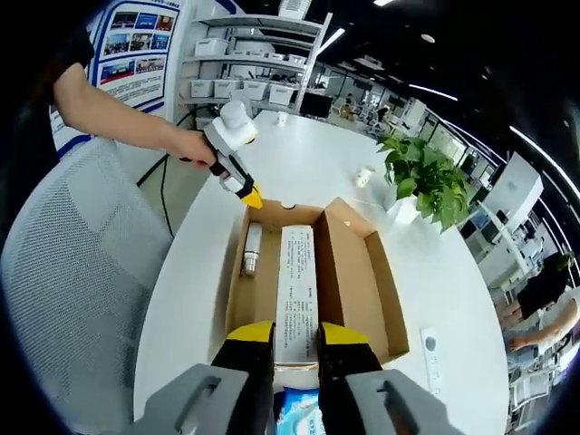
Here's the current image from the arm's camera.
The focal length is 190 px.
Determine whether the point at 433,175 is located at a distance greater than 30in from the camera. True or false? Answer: false
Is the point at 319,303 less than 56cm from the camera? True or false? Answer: true
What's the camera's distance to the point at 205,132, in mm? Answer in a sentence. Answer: Relative to the camera, the point at 205,132 sits at a depth of 250mm.
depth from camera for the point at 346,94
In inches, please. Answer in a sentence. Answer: Looking through the camera, the point at 346,94 is about 188.3in away.
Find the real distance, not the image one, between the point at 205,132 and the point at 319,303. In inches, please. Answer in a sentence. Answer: As the crow flies, the point at 205,132 to the point at 319,303 is 13.5in.
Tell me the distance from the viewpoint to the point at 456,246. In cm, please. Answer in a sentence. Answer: The range from the camera to the point at 456,246 is 67.1cm.
